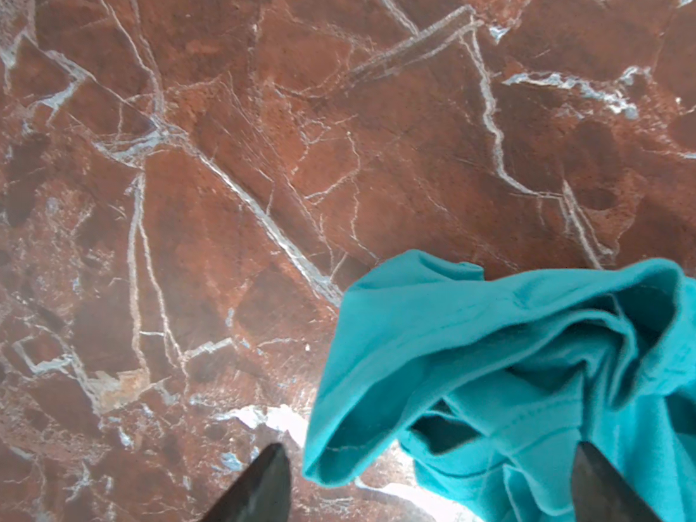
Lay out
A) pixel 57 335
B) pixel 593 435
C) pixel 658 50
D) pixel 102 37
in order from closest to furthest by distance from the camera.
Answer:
1. pixel 593 435
2. pixel 658 50
3. pixel 102 37
4. pixel 57 335

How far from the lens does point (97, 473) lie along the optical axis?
0.249 m

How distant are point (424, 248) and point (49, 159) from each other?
7.55 inches

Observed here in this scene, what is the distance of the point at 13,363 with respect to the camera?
0.848 feet

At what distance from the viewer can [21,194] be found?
0.810 ft

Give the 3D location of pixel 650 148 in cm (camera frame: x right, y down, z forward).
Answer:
(12.3, -4.2, 15.0)

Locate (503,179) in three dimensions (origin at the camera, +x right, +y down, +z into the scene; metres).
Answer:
(0.067, -0.032, 0.171)

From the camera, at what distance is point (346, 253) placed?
0.643 feet

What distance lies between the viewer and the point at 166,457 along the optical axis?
236 mm

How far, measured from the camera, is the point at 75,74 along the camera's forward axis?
0.756 feet

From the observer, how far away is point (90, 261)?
9.37 inches

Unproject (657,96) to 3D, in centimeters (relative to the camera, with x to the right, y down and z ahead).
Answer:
(12.5, -6.2, 14.7)

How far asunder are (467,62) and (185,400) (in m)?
0.198

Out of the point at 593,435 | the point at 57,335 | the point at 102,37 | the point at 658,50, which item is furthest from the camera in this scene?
the point at 57,335

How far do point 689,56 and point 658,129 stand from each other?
3.0 centimetres

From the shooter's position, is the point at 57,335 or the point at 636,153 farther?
the point at 57,335

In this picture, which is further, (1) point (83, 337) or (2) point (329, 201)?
(1) point (83, 337)

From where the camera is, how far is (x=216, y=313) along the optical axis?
0.219m

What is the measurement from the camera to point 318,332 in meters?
0.204

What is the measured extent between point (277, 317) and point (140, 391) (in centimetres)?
8.0

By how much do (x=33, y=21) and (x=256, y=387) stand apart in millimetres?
201

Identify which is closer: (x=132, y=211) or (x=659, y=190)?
(x=659, y=190)

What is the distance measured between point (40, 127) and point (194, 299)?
11.2 cm
